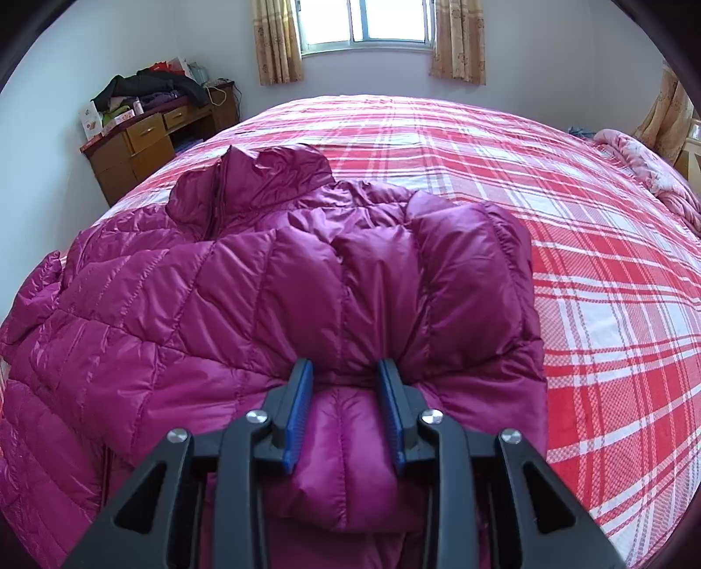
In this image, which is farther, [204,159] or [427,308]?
[204,159]

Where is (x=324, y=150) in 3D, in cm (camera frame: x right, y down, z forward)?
(-2.6, -20.9, 33.5)

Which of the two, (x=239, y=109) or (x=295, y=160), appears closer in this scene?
(x=295, y=160)

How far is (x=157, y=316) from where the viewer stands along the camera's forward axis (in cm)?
11.4

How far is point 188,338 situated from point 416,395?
0.104 metres

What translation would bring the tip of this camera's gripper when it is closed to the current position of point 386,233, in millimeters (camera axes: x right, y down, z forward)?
(22, -71, 8)

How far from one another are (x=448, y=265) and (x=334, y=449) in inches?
3.64

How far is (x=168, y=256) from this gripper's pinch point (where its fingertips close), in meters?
0.125

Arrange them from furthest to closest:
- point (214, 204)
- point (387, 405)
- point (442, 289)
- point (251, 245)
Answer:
1. point (214, 204)
2. point (251, 245)
3. point (442, 289)
4. point (387, 405)

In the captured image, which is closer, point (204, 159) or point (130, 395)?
point (130, 395)

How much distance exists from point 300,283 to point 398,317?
4.7cm

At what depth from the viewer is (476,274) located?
0.108 meters

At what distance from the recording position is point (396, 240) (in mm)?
131

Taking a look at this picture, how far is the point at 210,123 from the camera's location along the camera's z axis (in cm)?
149.1

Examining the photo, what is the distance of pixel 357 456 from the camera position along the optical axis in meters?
0.084

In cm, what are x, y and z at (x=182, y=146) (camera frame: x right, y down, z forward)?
(-110.2, -104.3, 137.2)

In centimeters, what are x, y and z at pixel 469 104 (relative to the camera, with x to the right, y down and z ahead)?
(89.1, -135.7, 133.8)

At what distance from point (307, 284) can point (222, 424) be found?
7.1cm

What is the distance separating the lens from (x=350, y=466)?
0.082 meters

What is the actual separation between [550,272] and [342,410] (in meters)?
0.180

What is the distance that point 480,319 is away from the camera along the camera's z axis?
10.2cm

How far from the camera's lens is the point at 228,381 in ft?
0.339

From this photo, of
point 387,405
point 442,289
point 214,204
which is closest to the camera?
point 387,405

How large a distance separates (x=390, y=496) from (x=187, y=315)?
12.0 cm

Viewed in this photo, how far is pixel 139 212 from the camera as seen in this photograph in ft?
0.740

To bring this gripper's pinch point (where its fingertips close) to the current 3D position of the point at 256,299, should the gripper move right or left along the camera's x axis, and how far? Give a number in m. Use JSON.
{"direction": "left", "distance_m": 0.042}

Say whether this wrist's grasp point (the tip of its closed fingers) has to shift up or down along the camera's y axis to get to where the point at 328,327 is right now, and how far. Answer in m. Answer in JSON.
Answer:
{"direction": "up", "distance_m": 0.024}
